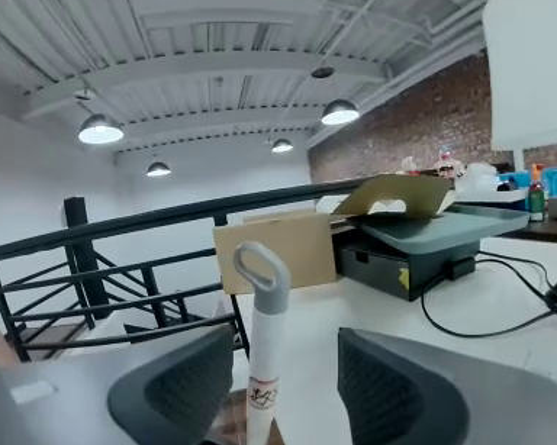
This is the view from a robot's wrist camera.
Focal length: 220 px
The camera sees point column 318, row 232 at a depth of 0.39 m.
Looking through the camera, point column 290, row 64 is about 2.62 m away.
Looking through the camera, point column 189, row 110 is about 4.00 m away.
